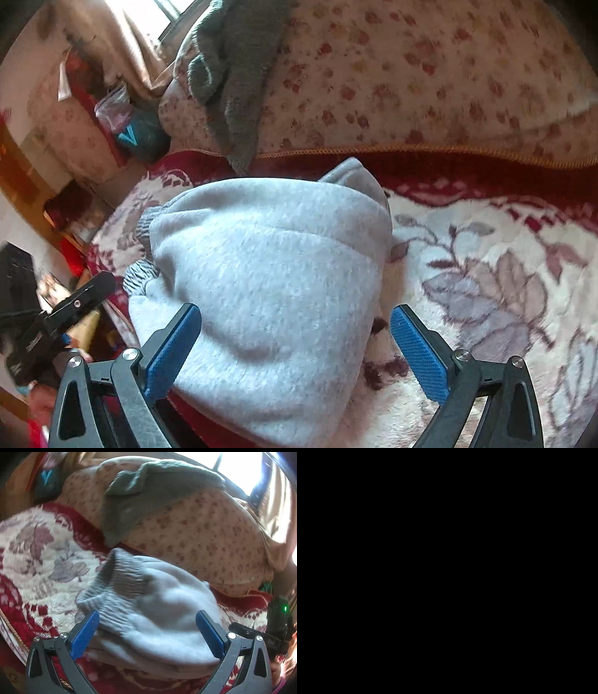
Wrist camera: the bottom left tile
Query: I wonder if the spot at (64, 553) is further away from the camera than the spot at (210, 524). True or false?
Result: False.
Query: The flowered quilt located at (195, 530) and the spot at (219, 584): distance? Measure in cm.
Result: 29.3
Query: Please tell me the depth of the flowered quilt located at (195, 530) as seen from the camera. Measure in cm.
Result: 45.8
